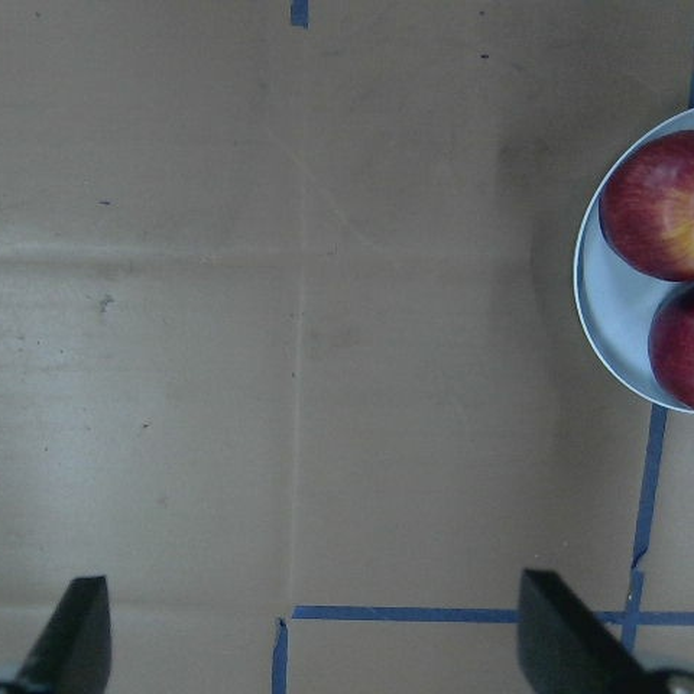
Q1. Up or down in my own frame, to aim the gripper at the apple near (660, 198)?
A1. up

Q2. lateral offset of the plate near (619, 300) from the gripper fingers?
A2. right: 20.6 centimetres

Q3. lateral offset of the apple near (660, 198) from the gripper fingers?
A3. right: 19.0 centimetres

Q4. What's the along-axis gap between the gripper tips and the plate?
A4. 25.4 centimetres

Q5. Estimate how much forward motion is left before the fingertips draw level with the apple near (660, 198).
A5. 18.8 centimetres

